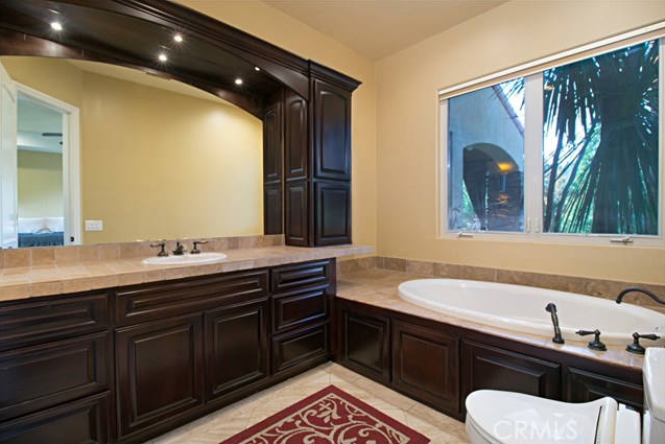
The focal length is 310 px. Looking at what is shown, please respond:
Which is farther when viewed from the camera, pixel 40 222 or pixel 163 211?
pixel 163 211

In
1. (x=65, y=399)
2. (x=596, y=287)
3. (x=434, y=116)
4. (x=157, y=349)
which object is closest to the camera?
(x=65, y=399)

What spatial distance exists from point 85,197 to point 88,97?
672 mm

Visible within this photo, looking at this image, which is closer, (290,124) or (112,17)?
(112,17)

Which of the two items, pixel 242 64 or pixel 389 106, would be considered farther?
pixel 389 106

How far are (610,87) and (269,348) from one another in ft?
10.5

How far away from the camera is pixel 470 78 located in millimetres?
2936

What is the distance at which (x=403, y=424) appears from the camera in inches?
74.0

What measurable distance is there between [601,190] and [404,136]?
1.81m

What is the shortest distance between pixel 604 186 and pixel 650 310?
37.1 inches

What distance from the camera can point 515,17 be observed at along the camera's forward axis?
263cm

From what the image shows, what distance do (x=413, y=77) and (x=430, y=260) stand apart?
199 centimetres

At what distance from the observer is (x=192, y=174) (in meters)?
2.49

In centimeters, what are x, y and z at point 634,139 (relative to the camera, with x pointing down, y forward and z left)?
(-59, 221, -217)

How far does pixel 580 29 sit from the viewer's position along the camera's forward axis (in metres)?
2.31

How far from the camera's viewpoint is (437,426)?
1.86 m

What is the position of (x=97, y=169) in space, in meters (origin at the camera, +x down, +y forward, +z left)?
(-0.35, 2.06, 1.57)

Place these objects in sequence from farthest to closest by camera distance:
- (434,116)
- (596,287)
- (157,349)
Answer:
(434,116), (596,287), (157,349)

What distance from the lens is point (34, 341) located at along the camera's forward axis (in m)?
1.39

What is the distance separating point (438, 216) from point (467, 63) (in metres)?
1.50

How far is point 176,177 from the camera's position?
2.41 m

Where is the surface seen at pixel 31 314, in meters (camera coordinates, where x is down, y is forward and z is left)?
(0.41, 1.37, 1.34)

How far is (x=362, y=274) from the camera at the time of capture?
136 inches
